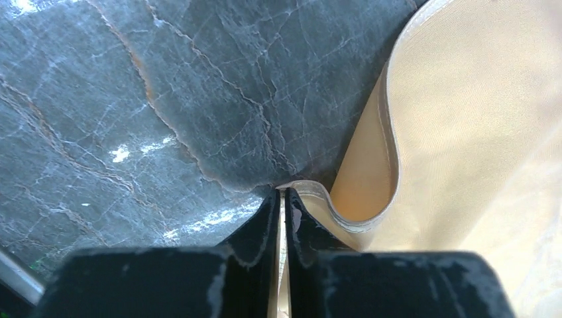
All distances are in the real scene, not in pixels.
Quick check: how far is point x=63, y=50 from point x=466, y=205?
Answer:
~233 millimeters
Is point x=466, y=205 or is point x=63, y=50 the farther one from the camera?
Answer:
Point x=466, y=205
How far into the scene is point x=64, y=138, counting from the camera?
Answer:
~111 millimeters
Quick one: depth of point x=109, y=71?
Answer:
~104 millimeters
Given 210 millimeters, is point x=16, y=195 nearer the camera than that? (Y/N)
Answer:
Y
Is the camera more than 200 millimeters away from point x=403, y=32? (Y/N)
Answer:
N
Point x=158, y=215 is how far from the camera?
Answer:
~139 millimeters
